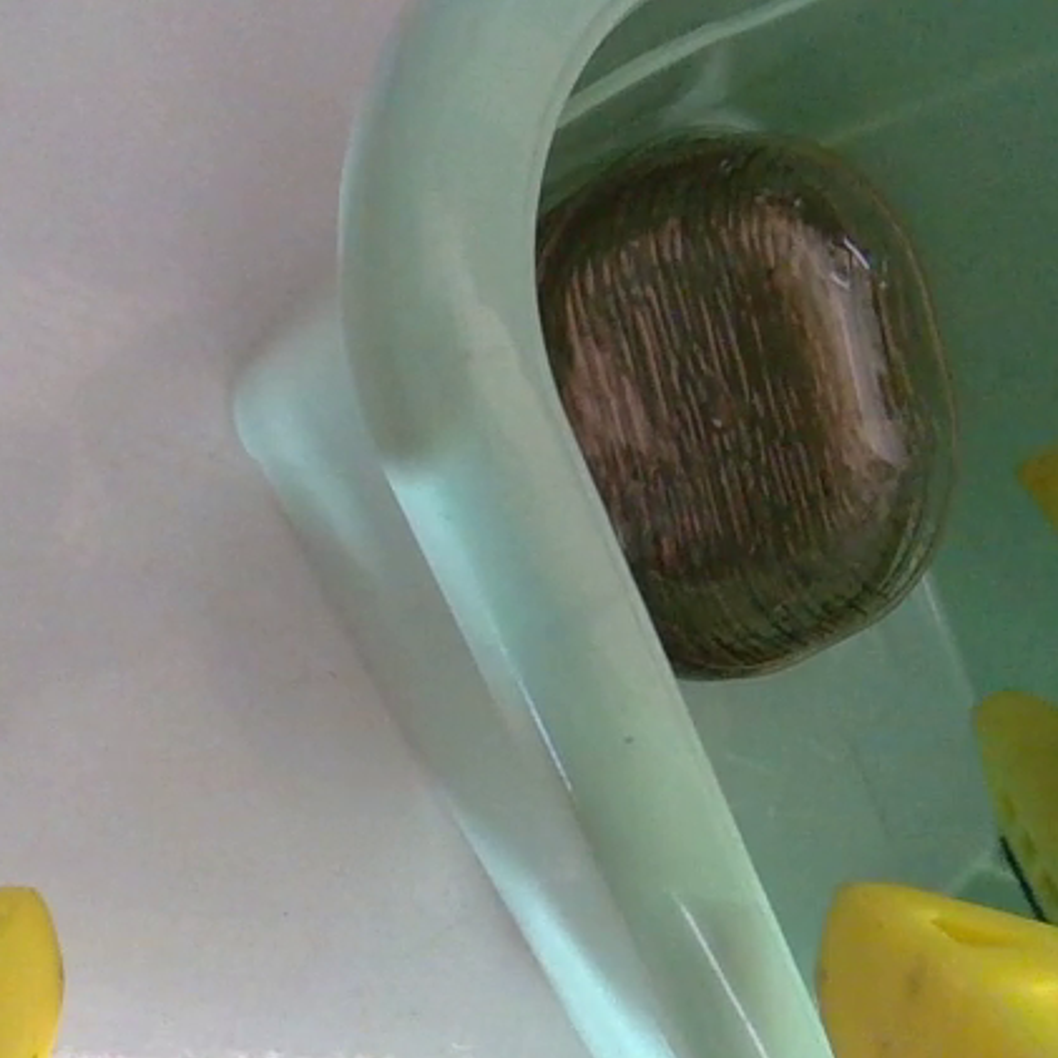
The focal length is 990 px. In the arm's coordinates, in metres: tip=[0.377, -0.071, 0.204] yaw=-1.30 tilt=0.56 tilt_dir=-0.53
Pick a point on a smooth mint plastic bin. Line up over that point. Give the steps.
Smooth mint plastic bin: pixel (667, 833)
Where the gripper would land: (148, 663)
Error right in the image ~ 0.018 m
Error up in the image ~ 0.010 m (measured parallel to the ground, though from here the point appears below the landing spot)
Image right, in the arm's axes = (cos(yaw), sin(yaw)) = (cos(-1.30), sin(-1.30)) = (0.267, -0.964)
Image up, in the arm's axes = (-sin(yaw), cos(yaw)) = (0.964, 0.267)
Move = error right * image right + error up * image up = 0.018 * (0.267, -0.964) + 0.010 * (0.964, 0.267) = (0.014, -0.015) m
Goal = tip + move = (0.377, -0.071) + (0.014, -0.015) = (0.391, -0.086) m
Length of the move = sqrt(0.014**2 + (-0.015)**2) = 0.021 m
Lined up to begin with (within 0.02 m)? 0.021 >= 0.02, so no
